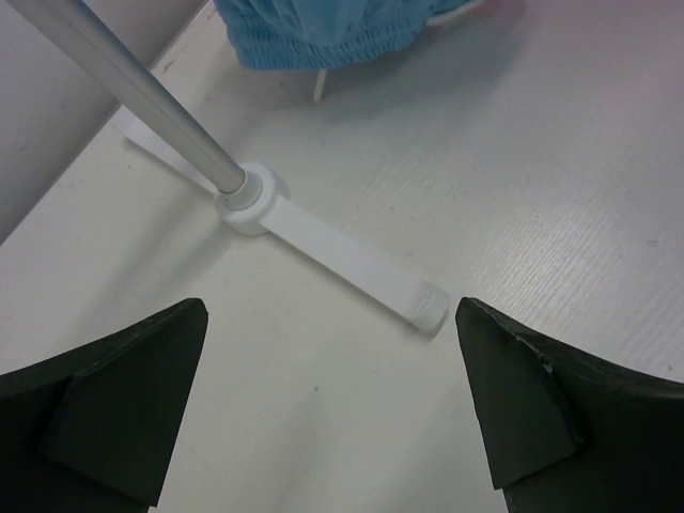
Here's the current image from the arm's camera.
The nearer to the camera, of the spot at pixel (417, 156) and the spot at pixel (588, 426), is the spot at pixel (588, 426).
For the spot at pixel (29, 434) versus the spot at pixel (646, 27), the deeper object is the spot at pixel (646, 27).
The camera sees the spot at pixel (500, 18) at a depth of 34.0cm.
The spot at pixel (382, 250) lies at roughly 31.3cm from the camera.
The spot at pixel (430, 177) is at a depth of 31.8cm.
